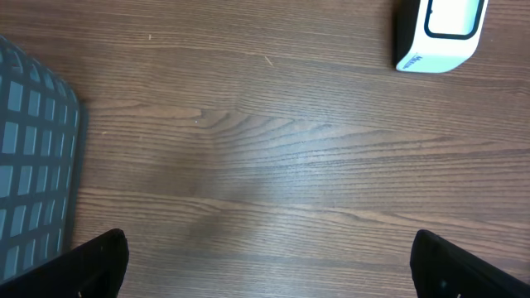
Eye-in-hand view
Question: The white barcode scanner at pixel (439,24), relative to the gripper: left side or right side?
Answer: Confirmed: right.

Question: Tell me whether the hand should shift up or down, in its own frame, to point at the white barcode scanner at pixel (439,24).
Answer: Go up.

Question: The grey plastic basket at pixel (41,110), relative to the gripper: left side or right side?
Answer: Confirmed: left.

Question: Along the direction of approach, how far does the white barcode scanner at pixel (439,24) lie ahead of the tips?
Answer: Something like 31.2 cm.

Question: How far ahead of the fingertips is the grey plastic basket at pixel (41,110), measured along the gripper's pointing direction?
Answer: Estimated 18.8 cm.

